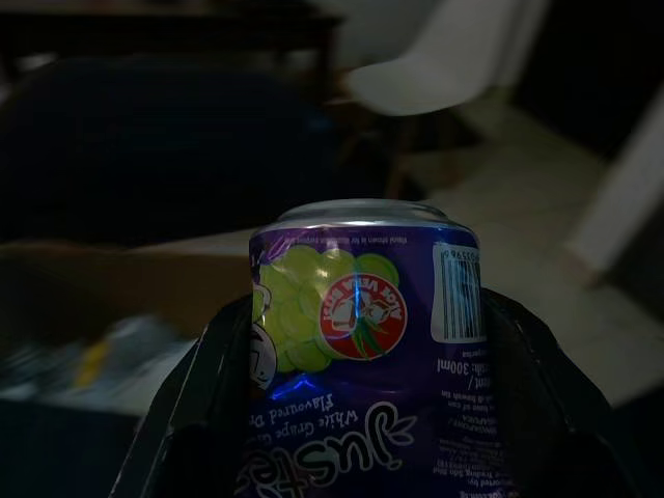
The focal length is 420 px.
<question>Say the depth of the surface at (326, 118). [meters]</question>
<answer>Estimated at 0.594 meters.</answer>
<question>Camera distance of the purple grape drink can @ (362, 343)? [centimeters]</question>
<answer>I'd say 7.8 centimeters.</answer>
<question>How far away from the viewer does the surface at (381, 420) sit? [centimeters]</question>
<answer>That's 7.6 centimeters.</answer>
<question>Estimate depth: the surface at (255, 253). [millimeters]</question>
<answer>Maybe 91 millimeters.</answer>
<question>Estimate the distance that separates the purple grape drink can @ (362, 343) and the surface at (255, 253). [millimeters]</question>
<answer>approx 30 millimeters</answer>
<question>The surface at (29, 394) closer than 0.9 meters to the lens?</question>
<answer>Yes.</answer>
